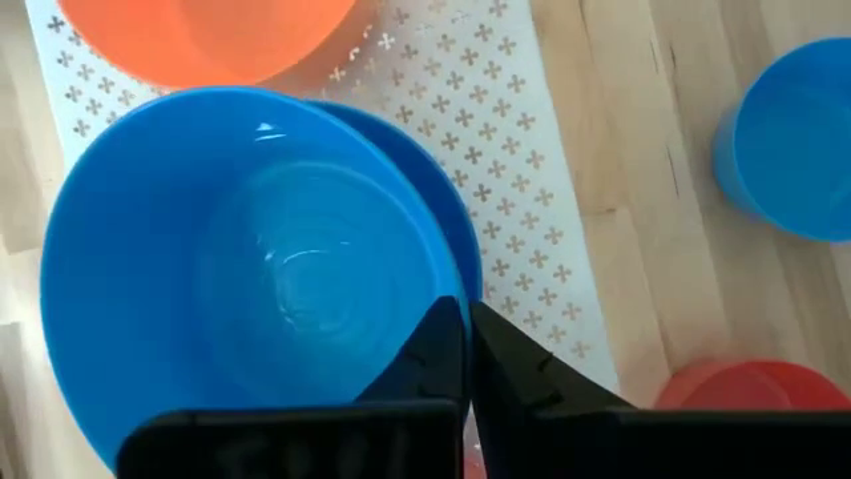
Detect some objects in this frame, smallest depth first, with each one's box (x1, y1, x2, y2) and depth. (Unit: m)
- white patterned placemat: [27, 0, 617, 390], 0.178 m
- blue cup: [714, 39, 851, 241], 0.288 m
- red cup: [656, 361, 851, 411], 0.293 m

